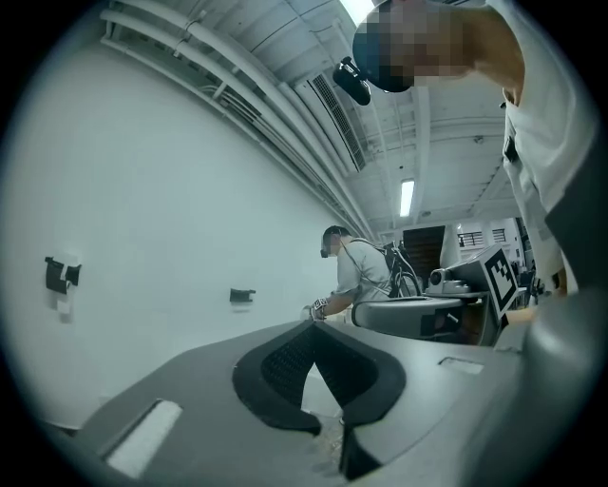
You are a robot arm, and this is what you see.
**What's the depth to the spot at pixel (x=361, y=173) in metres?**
2.15 metres

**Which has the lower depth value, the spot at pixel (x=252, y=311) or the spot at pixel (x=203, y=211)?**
the spot at pixel (x=203, y=211)

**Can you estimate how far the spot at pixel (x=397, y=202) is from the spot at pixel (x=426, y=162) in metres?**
1.32 metres

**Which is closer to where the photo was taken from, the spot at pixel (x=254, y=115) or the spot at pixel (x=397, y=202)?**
the spot at pixel (x=254, y=115)

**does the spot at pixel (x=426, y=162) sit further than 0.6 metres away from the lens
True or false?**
true

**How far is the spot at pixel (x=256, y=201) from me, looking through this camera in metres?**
1.25 metres

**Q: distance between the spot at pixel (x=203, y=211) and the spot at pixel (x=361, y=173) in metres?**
2.26 metres

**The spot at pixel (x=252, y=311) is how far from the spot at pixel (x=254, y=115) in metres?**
1.76 metres

